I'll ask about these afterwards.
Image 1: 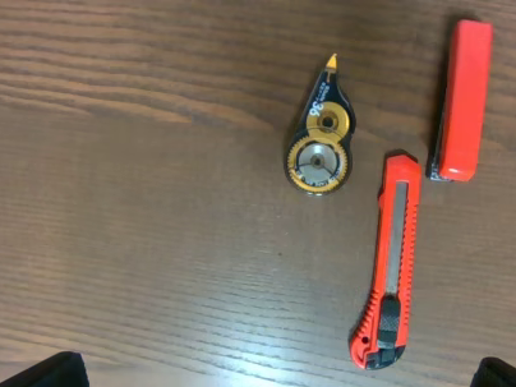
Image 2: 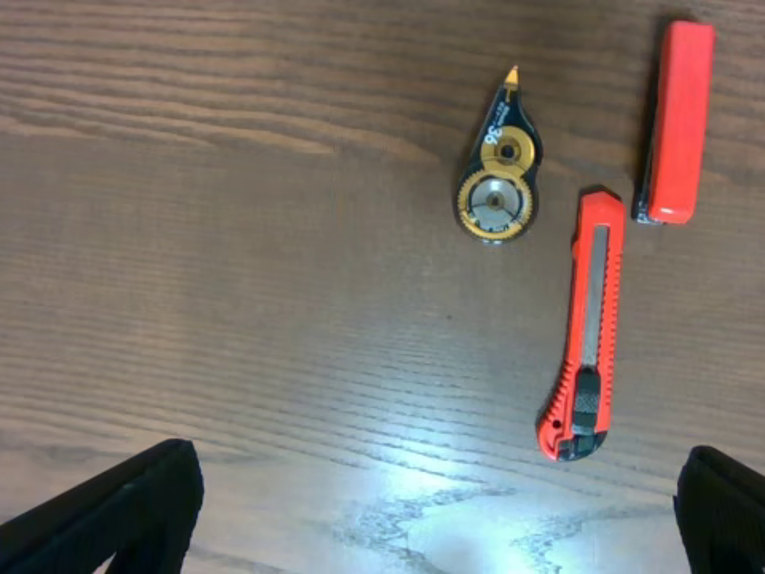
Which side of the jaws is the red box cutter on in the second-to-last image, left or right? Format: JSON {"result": "right"}
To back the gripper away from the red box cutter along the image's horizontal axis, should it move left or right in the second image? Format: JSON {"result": "left"}
